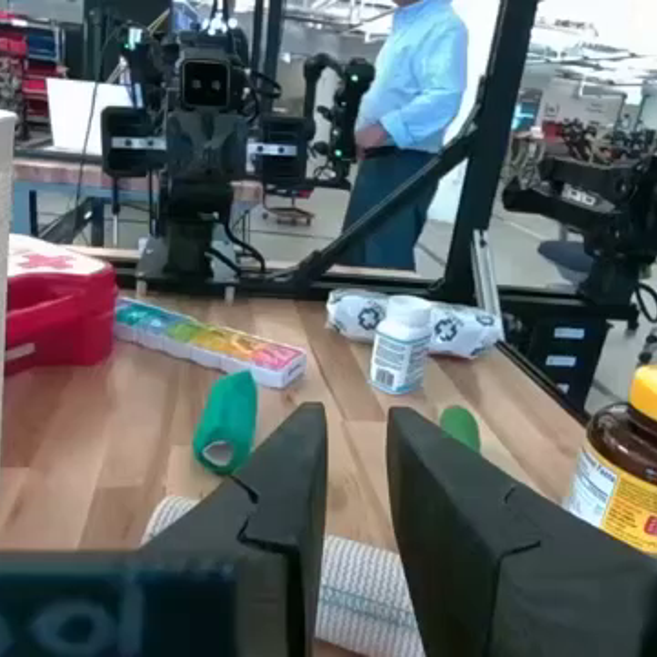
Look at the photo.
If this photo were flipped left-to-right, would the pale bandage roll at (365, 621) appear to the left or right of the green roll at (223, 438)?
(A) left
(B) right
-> (A) left
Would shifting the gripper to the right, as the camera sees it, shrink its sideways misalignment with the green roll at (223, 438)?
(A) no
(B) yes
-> (A) no
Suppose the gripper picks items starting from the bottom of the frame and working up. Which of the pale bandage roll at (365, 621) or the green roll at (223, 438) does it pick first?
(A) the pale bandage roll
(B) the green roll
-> (A) the pale bandage roll
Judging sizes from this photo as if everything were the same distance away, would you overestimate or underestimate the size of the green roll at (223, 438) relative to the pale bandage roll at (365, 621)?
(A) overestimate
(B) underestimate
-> (B) underestimate
